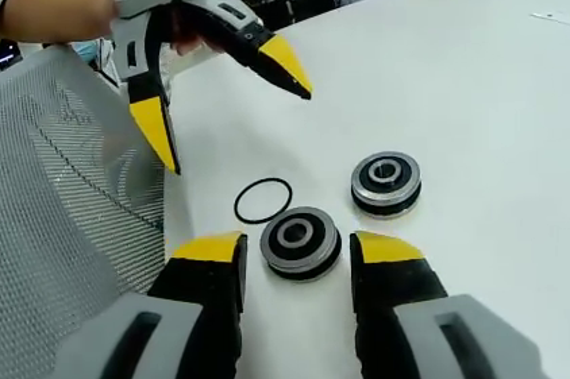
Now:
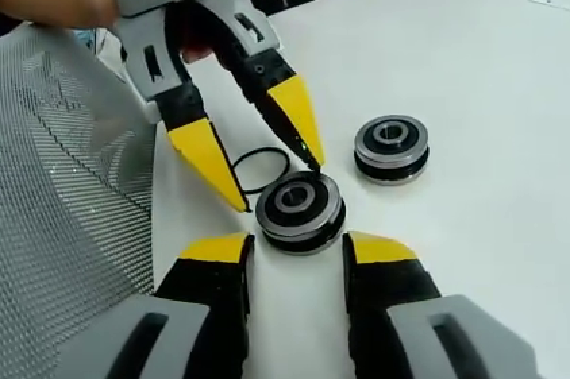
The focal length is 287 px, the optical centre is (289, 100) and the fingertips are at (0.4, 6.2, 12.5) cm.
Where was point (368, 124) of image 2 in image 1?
[363, 162]
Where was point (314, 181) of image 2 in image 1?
[312, 217]
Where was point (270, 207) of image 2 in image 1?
[273, 241]
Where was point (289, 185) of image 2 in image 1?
[290, 221]
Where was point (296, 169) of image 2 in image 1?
[296, 203]
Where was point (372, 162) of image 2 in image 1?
[367, 200]
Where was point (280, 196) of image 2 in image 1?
[282, 231]
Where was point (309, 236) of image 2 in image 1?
[308, 267]
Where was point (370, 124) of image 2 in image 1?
[366, 162]
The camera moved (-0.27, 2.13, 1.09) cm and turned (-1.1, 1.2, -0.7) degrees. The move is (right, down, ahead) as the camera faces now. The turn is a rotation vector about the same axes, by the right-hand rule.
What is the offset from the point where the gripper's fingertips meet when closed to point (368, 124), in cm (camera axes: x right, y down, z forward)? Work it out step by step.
Same point in image 1: (363, 162)
Lens distortion: small
With the camera's turn undone = (363, 162) rotated by (1.1, -1.2, 0.7) degrees = (356, 157)
Disparity in y = 157 − 124 = 33 px
Pixels from centre = 157 − 100 = 57 px
Depth = (focal length × move down − pixels from centre × move ahead) ÷ disparity = (287 × 2.13 − 57 × 1.09) ÷ 33 = (611.31 − 62.13) ÷ 33 = 549.18 ÷ 33 = 16.6 cm
Right of the camera ≈ 4.7 cm
Down from the camera ≈ 1.5 cm
From the fingertips = (right, down, depth) − fingertips = (4.7, 1.5, 16.6) − (0.4, 6.2, 12.5) = (4.3, -4.7, 4.1) cm
Between the fingers? no
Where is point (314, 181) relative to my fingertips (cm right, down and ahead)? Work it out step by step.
Same point in image 1: (312, 217)
Lens distortion: too large to triangulate
Depth ≈ 14.0 cm
Right of the camera ≈ 1.2 cm
Down from the camera ≈ 4.1 cm
From the fingertips = (right, down, depth) − fingertips = (1.2, 4.1, 14.0) − (0.4, 6.2, 12.5) = (0.8, -2.1, 1.5) cm
Between the fingers? no
